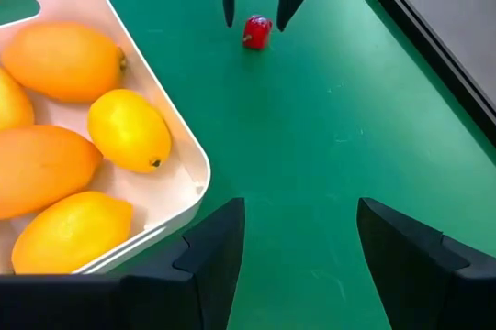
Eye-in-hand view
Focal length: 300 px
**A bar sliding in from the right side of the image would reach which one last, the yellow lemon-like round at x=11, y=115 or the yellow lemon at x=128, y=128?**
The yellow lemon-like round

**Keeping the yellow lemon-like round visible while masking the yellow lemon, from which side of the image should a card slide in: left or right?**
Right

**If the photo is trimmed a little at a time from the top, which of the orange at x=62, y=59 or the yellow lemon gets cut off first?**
The orange

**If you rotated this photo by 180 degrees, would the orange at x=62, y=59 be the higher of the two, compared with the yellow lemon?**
No

